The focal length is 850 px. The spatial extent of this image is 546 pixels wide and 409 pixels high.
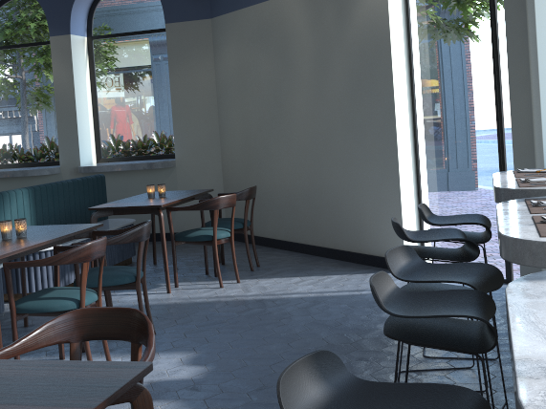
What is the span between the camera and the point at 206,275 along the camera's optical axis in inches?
313

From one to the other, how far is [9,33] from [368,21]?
19.2 ft

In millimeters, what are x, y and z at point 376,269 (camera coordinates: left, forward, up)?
(-925, 7756, -576)

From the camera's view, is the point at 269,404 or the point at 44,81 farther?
the point at 44,81

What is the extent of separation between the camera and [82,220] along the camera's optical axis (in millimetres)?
8670

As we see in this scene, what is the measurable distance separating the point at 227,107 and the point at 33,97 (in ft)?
9.94

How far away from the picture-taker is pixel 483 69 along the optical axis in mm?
6745

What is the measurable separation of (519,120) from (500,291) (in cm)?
129

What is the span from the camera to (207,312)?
252 inches

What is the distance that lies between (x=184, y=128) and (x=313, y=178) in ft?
7.82

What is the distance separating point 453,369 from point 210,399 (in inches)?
52.1

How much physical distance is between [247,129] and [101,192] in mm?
1799

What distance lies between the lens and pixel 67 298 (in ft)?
15.9

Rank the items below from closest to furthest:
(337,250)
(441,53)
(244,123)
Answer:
(441,53) < (337,250) < (244,123)

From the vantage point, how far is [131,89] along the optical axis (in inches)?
432

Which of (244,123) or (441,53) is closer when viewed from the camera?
(441,53)

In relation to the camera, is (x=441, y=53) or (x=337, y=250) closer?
(x=441, y=53)

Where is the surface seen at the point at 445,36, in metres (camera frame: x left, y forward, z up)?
(-1.42, 7.06, 1.39)

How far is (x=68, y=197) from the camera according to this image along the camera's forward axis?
8379 mm

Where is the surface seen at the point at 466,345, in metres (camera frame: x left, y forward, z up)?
(-0.60, 2.72, -0.44)

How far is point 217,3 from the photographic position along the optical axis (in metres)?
9.91

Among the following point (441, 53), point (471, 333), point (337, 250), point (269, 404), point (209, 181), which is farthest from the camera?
point (209, 181)

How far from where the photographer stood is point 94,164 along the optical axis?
35.1 ft
